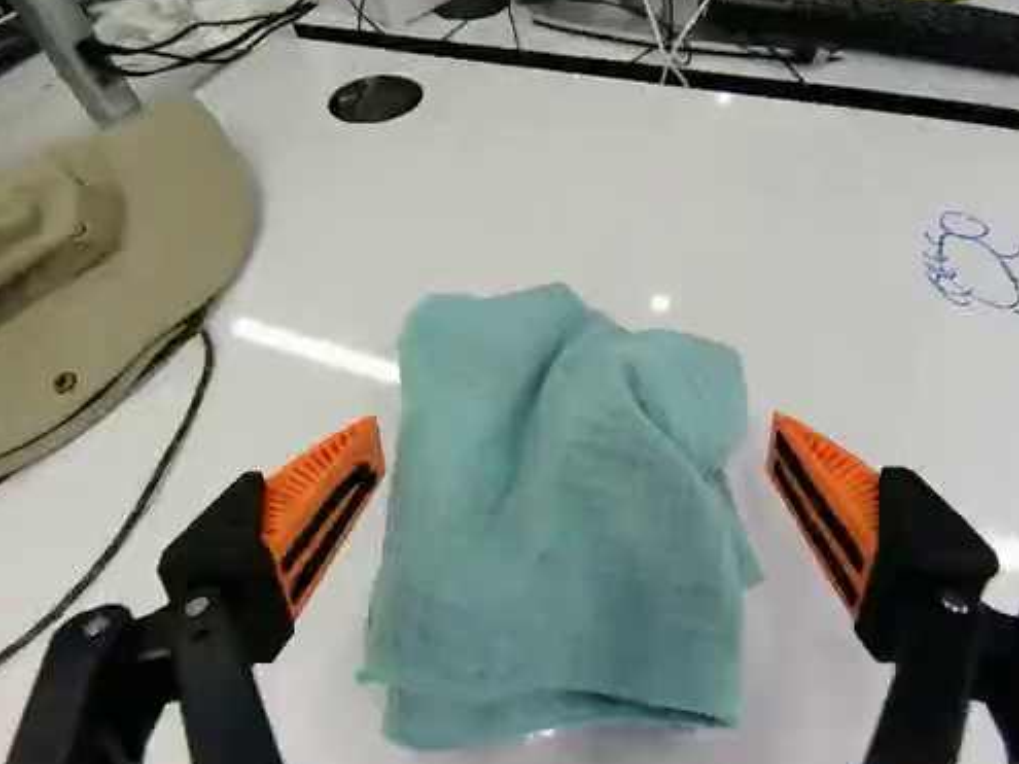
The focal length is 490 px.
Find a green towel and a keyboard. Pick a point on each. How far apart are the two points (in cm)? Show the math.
Green towel: pixel (560, 515), depth ≈ 18.2 cm
Keyboard: pixel (921, 29), depth ≈ 47.4 cm
Gap in the image plane ≈ 50.0 cm
Depth gap = 47.4 − 18.2 = 29.2 cm
Straight-line distance = √(gap in the image plane² + depth gap²) = √(50.0² + 29.2²) = 57.9 cm
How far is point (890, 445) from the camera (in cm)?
25.1
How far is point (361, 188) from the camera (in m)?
0.39
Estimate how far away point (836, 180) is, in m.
0.39
